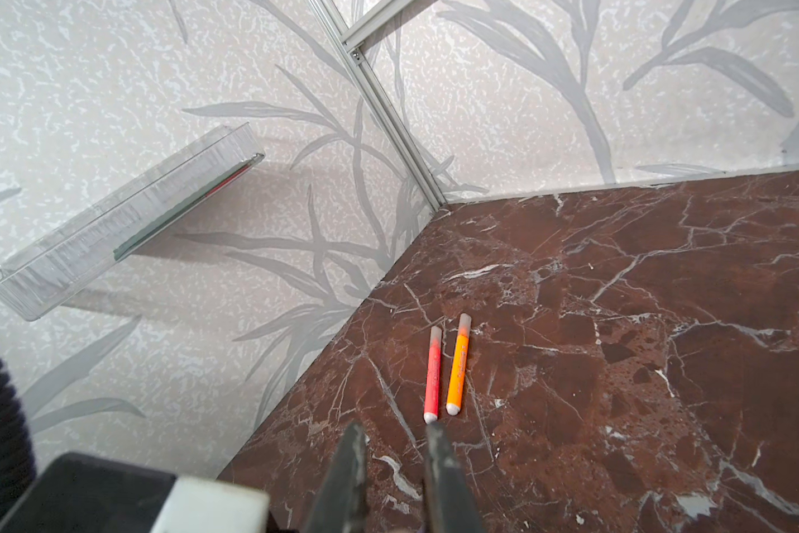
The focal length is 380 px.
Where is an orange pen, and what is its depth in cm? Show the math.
Pixel: (464, 319)
Opposite edges: (452, 414), (467, 314)
Size in the image = sqrt((467 - 452)**2 + (414 - 314)**2) = 101 px
True size ~ 13.2 cm
Depth = focal length * true size / size in the image = 380 * 13.2 / 101 = 49.7 cm
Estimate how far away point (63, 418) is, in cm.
53.7
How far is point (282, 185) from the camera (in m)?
0.720
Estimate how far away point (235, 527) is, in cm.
7.5
